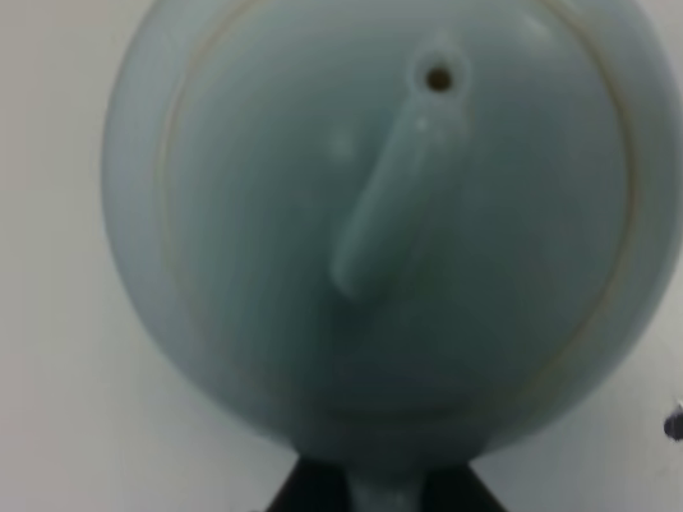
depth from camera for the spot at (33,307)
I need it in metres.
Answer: Roughly 0.330 metres
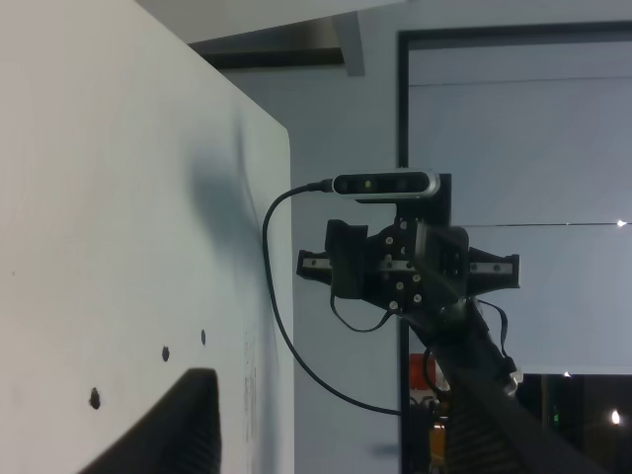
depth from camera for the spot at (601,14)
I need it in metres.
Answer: Roughly 1.507 metres
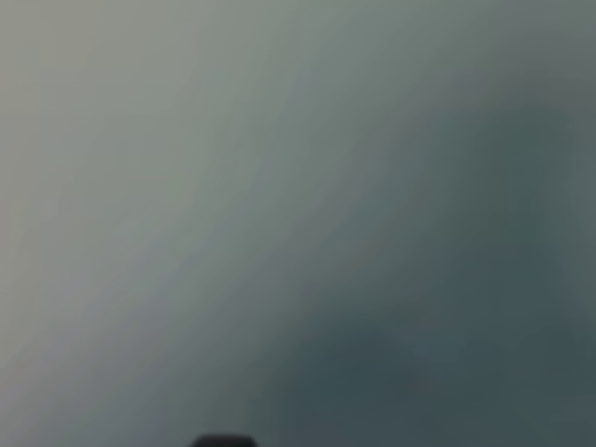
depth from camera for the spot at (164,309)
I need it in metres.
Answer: Roughly 0.201 metres
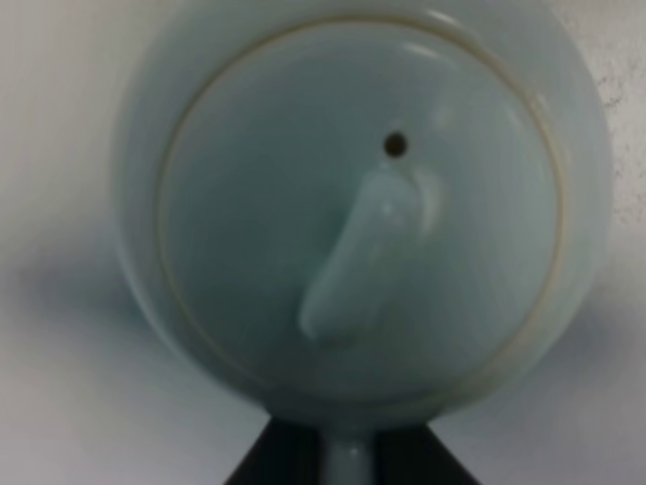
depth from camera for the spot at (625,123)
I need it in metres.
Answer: Roughly 0.132 metres
